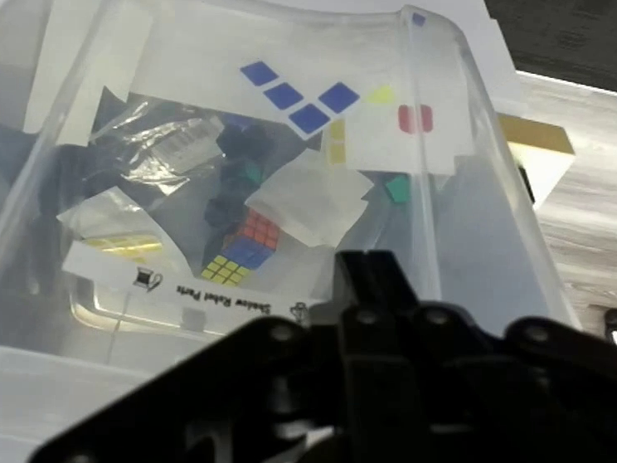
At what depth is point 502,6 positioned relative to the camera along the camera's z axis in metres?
1.29

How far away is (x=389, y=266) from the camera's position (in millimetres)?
157

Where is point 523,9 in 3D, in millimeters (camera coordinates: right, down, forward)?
(438, -455, 1289)

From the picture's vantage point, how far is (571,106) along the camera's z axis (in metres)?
1.46

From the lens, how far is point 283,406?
12.2 cm

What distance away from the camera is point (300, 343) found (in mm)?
118

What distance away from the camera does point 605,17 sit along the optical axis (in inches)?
51.22

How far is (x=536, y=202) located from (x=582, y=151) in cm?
120.1

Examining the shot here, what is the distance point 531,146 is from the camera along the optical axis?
46.1 cm

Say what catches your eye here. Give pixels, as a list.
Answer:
- puzzle cube (241, 250)

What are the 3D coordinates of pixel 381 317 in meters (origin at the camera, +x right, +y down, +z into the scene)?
(0.015, 0.018, 0.129)

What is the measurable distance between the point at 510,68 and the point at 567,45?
93.8 cm

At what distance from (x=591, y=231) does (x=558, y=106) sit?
46.9cm

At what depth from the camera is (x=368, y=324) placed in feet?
0.41
